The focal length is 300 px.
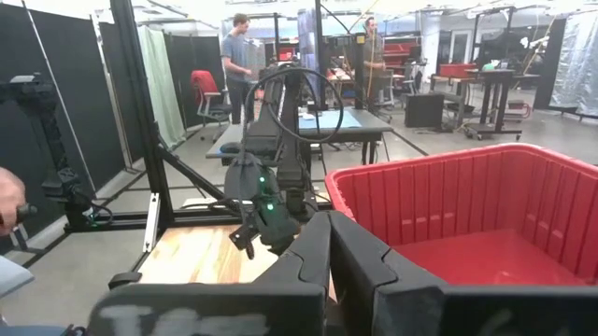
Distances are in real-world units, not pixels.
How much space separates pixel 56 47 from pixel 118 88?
0.83 meters

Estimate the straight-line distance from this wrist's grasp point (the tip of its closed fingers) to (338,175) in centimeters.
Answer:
51.4

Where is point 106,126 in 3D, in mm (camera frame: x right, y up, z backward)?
(-2212, 487, -3407)

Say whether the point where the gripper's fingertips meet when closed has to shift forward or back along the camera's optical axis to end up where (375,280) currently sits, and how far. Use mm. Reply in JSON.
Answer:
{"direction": "back", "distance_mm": 48}

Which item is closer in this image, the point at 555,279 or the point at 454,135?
the point at 555,279

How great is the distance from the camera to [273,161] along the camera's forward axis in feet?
1.75

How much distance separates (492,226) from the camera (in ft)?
2.25

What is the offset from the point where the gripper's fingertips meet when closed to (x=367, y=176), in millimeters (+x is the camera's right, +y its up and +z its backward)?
(126, 3, -516)

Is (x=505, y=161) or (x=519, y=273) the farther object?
(x=505, y=161)

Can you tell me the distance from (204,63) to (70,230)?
4.49 metres

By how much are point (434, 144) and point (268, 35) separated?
2.84 meters

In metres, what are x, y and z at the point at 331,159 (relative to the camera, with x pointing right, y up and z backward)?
(0.356, 0.122, -3.616)

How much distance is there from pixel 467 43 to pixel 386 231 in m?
5.50

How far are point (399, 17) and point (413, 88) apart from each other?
3.870ft

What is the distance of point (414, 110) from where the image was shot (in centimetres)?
509.9

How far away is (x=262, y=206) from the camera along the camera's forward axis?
502 mm

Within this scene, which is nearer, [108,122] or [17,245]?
[17,245]

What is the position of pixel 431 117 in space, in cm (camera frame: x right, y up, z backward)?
(219.8, 88.5, -511.2)

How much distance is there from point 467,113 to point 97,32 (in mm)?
5356

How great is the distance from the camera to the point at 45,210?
2.52 m

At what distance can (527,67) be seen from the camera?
469.9 cm

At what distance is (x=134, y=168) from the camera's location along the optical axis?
3.66 m

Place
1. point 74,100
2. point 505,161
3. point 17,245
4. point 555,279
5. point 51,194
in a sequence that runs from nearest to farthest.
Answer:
point 555,279, point 505,161, point 51,194, point 17,245, point 74,100

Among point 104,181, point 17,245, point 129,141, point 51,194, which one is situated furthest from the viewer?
point 129,141

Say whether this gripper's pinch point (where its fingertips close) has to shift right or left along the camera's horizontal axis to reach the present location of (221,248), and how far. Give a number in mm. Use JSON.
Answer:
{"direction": "left", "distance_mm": 202}

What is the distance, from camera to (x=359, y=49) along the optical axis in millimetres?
3646

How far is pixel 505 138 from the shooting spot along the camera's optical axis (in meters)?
4.35
